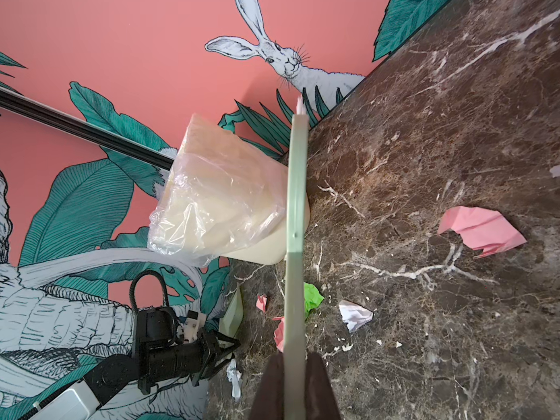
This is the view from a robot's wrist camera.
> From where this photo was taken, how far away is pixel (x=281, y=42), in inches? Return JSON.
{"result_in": 21.6}
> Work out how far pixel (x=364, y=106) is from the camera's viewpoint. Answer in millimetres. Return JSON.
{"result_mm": 511}
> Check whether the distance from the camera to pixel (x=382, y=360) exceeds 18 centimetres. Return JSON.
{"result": true}
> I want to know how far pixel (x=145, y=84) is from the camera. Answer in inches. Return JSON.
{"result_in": 27.4}
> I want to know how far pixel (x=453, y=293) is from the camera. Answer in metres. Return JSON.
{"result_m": 0.274}
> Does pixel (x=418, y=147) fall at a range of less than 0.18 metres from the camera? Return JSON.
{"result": false}
